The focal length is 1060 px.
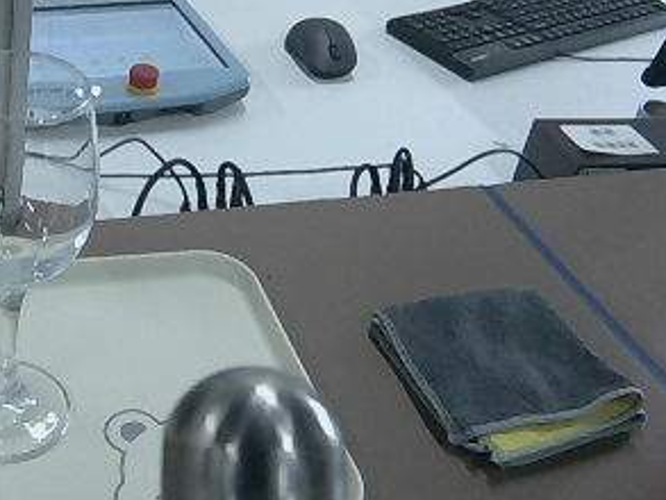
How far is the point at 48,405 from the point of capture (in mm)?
556

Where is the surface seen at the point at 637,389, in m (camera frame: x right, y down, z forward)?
(0.173, 0.080, 0.648)

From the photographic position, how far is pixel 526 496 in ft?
1.951

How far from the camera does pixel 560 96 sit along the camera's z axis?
49.69 inches

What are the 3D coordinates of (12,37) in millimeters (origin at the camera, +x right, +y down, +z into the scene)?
(-179, -119, 571)

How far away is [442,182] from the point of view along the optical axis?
105.1cm

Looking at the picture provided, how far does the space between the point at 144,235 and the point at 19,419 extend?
0.191 metres

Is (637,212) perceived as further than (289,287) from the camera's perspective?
Yes

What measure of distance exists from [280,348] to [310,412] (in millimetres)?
517

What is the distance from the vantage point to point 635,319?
29.49 inches

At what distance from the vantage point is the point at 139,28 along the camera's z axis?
1.133 metres

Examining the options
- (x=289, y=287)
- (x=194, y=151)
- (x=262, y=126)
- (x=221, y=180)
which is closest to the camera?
(x=289, y=287)

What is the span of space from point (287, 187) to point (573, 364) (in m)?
0.389

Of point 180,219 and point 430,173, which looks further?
point 430,173

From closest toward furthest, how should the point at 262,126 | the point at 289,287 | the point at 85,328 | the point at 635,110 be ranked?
the point at 85,328
the point at 289,287
the point at 262,126
the point at 635,110

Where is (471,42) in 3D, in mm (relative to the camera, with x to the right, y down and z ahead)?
(166, -252, 1301)

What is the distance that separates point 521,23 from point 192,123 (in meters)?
0.529

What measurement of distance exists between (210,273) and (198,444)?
0.568 metres

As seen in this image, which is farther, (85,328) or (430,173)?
(430,173)

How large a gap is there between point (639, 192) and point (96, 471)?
0.533m

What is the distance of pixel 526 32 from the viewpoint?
1.352m

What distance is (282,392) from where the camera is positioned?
0.118m

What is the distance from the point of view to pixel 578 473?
0.617 m
